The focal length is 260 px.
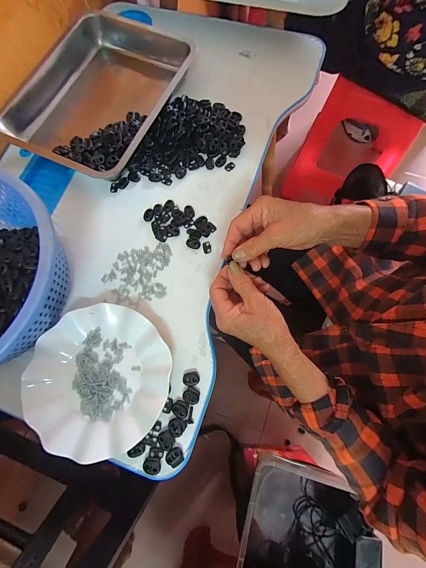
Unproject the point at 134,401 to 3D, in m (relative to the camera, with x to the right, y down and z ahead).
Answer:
(-0.101, 0.151, 0.333)

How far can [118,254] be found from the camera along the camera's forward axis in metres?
0.398

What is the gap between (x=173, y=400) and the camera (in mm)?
335

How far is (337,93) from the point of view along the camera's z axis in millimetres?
748

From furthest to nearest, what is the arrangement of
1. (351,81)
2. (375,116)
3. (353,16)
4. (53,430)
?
1. (375,116)
2. (351,81)
3. (353,16)
4. (53,430)

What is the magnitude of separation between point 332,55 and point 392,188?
409mm

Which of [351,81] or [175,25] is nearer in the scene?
[175,25]

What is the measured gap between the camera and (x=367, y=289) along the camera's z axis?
39.3cm

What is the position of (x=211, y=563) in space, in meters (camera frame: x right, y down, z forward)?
(-0.004, 0.761, 0.707)

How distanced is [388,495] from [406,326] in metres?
0.172

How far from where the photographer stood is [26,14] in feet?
1.410

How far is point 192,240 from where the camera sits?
0.391 m

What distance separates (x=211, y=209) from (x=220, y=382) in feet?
2.333

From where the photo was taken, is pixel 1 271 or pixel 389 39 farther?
pixel 389 39

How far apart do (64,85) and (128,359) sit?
1.737ft

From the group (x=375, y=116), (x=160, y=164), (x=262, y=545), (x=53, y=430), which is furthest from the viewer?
(x=375, y=116)

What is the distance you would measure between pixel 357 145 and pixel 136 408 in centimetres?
149.0

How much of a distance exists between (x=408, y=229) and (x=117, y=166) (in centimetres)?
40.0

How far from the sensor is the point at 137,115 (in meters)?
0.464

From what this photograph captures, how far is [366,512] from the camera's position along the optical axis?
281 millimetres

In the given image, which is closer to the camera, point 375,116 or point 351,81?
point 351,81

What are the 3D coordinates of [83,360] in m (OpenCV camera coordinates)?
(-0.173, 0.102, 0.347)

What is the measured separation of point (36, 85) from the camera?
1.570ft
